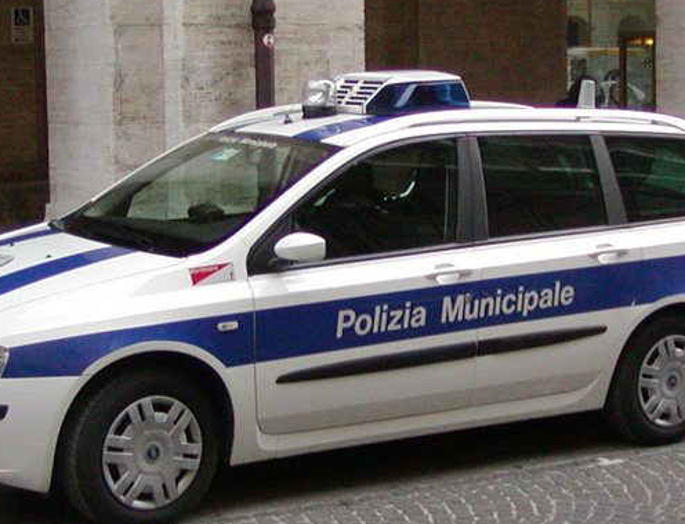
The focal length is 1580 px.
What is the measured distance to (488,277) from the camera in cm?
698

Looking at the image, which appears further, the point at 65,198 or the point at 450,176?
the point at 65,198

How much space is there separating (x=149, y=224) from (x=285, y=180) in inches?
25.9

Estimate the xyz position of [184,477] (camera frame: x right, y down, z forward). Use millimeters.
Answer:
(-626, 853, 6305)

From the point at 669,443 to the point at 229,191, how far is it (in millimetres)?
2578

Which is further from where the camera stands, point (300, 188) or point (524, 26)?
point (524, 26)

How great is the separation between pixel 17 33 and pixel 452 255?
8.59m

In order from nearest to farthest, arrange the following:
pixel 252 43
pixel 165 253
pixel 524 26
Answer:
1. pixel 165 253
2. pixel 252 43
3. pixel 524 26

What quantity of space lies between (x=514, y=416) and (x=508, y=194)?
1019mm

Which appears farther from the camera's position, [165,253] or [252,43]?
[252,43]

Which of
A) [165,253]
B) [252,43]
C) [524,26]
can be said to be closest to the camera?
[165,253]

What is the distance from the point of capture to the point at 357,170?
6.83 m

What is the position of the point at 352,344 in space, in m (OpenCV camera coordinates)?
(0.04, 0.35, 6.62)

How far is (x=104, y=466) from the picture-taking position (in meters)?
6.08

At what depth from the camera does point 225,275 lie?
6.37 metres

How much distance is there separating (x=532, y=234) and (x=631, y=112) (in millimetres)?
1137

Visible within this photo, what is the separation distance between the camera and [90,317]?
6.03 m

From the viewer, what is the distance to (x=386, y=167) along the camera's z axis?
6.91 meters

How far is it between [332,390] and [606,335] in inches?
60.7

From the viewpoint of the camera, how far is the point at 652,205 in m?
7.73

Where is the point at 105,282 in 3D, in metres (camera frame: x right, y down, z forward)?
(-0.93, 0.08, 6.21)

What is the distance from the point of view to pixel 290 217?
660cm

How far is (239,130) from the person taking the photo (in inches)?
299
